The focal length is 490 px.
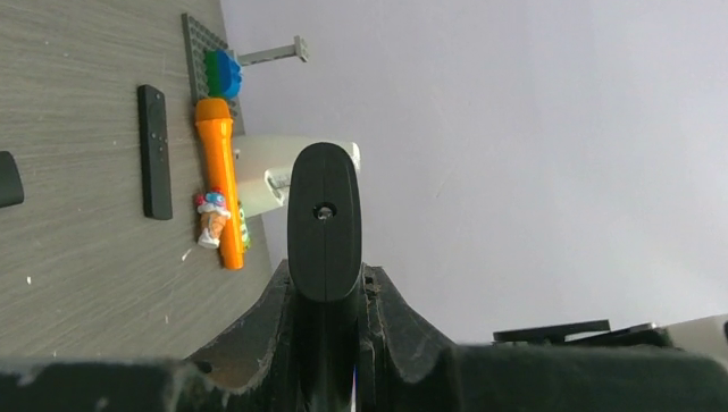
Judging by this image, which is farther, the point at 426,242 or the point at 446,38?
the point at 426,242

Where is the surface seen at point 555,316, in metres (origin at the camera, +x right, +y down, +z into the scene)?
(0.338, 0.195, 0.877)

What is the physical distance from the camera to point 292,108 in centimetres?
87.5

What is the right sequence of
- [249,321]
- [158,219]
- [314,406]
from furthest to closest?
[158,219]
[314,406]
[249,321]

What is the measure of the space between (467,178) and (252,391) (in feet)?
2.759

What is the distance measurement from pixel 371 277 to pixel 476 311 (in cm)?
81.1

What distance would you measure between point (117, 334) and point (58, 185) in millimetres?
145

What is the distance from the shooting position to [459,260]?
882 millimetres

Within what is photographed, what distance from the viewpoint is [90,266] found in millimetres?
420

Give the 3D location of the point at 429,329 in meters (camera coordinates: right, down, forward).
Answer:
(0.012, 0.023, 0.090)

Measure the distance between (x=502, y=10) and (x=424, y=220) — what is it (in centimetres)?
37.4

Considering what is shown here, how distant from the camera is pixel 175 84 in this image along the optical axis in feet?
2.044

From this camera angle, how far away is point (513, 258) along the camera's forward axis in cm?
87.0

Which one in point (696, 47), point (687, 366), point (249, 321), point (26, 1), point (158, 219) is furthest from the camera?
point (696, 47)

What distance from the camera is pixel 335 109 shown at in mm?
867

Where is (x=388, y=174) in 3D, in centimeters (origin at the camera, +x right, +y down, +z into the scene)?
(4.4, -5.6, 87.4)

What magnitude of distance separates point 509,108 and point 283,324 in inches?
31.82

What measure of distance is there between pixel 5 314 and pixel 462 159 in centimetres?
69.2

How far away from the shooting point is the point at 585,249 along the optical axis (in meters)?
0.855

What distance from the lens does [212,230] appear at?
61.9 cm

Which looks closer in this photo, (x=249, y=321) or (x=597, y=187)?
(x=249, y=321)

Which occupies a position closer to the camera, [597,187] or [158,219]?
[158,219]

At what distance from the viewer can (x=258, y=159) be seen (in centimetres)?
73.0
